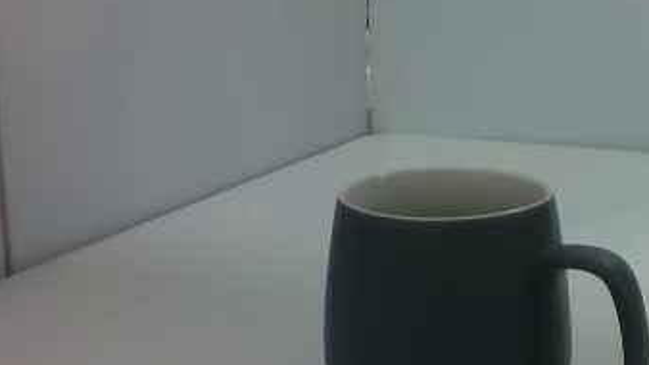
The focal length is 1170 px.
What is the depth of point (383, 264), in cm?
38.3
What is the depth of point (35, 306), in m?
0.564
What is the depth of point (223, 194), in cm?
76.6
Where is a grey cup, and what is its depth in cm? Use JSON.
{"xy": [448, 306], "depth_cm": 38.2}
